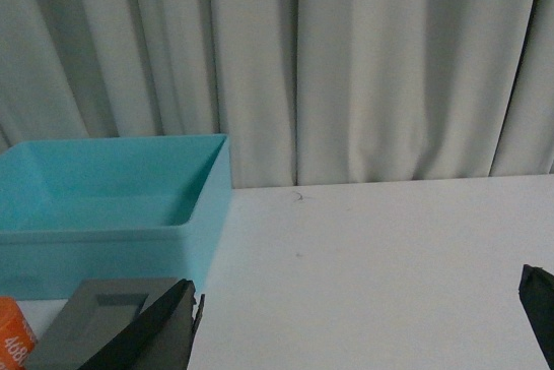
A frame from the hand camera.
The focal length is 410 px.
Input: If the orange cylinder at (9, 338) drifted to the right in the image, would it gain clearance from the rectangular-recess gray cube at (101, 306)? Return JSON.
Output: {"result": "no"}
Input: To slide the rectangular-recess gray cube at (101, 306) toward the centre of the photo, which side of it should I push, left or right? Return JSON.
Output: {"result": "left"}
